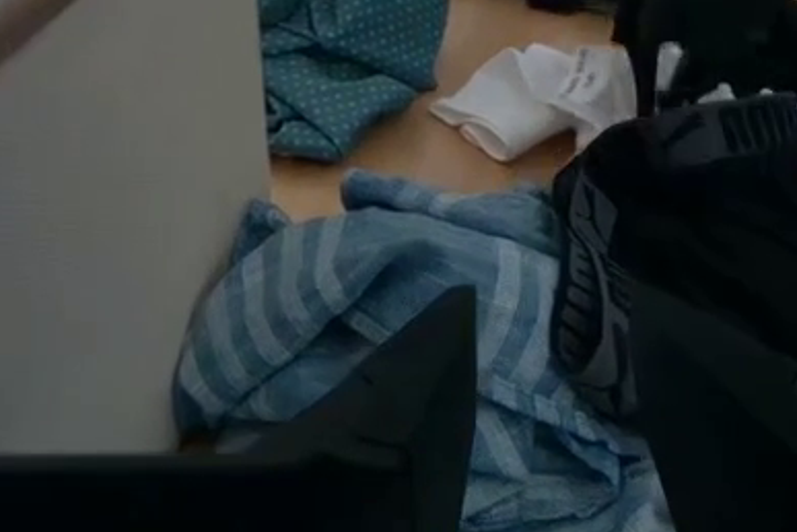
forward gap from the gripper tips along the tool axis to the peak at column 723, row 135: 215 mm
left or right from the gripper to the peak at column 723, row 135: right
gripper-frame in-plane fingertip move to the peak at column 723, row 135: right by 97 mm / down by 22 mm
